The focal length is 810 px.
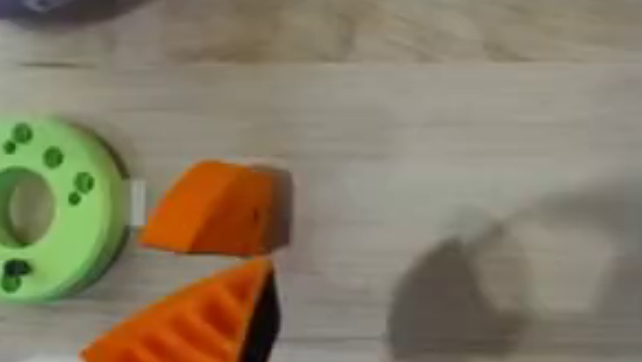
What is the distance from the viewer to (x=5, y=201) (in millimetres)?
425

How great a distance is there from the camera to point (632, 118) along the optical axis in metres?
0.361

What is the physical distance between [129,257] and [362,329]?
120 mm

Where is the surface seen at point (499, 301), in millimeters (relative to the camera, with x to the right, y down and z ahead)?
(83, 56, 366)

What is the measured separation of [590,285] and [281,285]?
0.480ft

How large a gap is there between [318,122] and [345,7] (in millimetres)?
57

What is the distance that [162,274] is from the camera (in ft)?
1.333

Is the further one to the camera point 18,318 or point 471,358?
point 18,318

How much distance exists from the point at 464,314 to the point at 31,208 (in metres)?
0.218

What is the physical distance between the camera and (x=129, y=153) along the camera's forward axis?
41.8 centimetres

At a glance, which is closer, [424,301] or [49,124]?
[424,301]

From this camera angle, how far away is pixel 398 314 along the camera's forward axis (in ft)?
1.237

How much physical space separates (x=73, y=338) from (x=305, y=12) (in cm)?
19.5

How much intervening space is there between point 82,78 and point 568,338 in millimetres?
268

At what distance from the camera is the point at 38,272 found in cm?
40.0

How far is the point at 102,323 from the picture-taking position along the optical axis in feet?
1.352

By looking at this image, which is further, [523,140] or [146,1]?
[146,1]

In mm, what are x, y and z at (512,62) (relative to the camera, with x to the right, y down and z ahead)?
(91, -56, 377)

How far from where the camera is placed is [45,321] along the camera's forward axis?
1.374 ft

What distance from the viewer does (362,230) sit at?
386 millimetres

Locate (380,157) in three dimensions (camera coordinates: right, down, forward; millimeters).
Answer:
(29, -11, 388)
